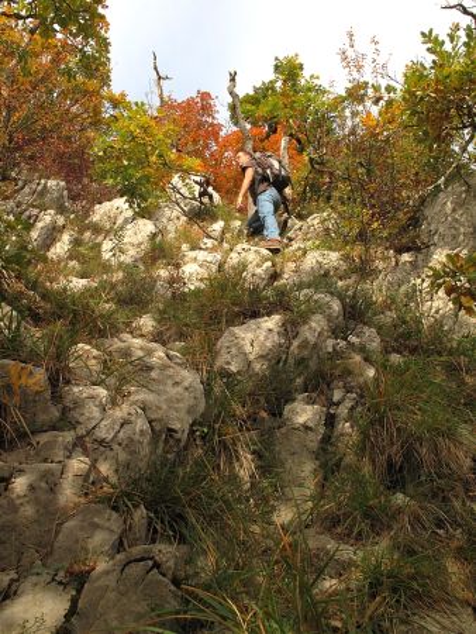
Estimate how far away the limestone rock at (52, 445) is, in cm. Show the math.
Edges: (33, 439), (75, 439)
Physical size ≈ 30.7 cm
Size in the image = 75 - 33 = 42 px
Focal length ≈ 490 px
Depth = focal length × physical size / size in the image = 490 × 30.7 / 42 = 358.2 cm
